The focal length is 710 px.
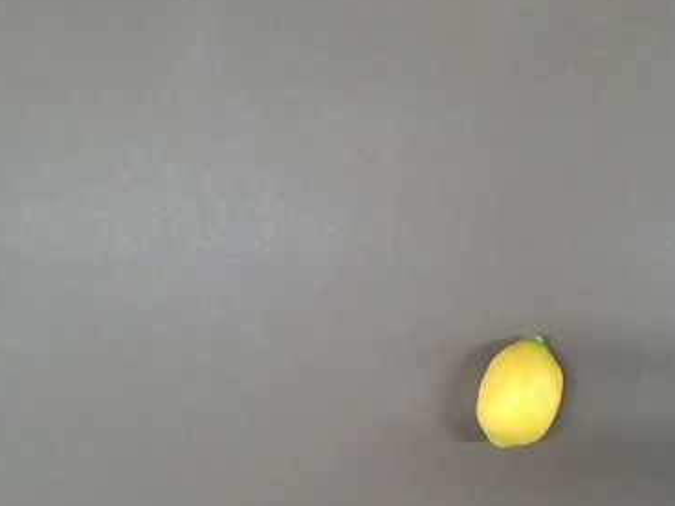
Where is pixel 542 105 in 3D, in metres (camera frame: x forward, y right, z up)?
(0.592, 0.171, 0.123)

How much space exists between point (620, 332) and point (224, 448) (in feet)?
1.148

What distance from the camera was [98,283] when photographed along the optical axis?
0.618 m

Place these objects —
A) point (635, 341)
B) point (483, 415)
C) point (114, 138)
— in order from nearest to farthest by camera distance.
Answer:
point (483, 415)
point (635, 341)
point (114, 138)

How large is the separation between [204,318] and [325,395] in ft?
0.396

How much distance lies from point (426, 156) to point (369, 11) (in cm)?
12.8

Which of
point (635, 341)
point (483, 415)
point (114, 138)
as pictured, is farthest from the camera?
point (114, 138)

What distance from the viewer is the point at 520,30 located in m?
0.597

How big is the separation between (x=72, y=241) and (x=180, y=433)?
0.608 feet

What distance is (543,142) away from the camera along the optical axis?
0.591m

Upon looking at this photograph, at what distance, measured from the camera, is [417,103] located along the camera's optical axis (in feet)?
1.973

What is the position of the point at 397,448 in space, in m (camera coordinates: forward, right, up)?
(0.590, 0.051, -0.166)

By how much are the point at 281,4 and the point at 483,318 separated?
1.016 ft

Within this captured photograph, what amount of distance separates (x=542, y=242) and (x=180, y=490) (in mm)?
372

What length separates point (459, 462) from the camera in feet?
1.919

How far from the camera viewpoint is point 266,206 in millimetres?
608

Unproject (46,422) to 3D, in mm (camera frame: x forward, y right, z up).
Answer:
(617, -246, -145)

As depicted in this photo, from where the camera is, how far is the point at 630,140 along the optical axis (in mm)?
584

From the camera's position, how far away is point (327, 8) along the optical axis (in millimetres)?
611

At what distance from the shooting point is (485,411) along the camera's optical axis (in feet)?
1.767

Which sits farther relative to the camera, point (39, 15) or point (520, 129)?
point (39, 15)

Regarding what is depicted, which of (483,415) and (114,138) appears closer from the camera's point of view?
(483,415)
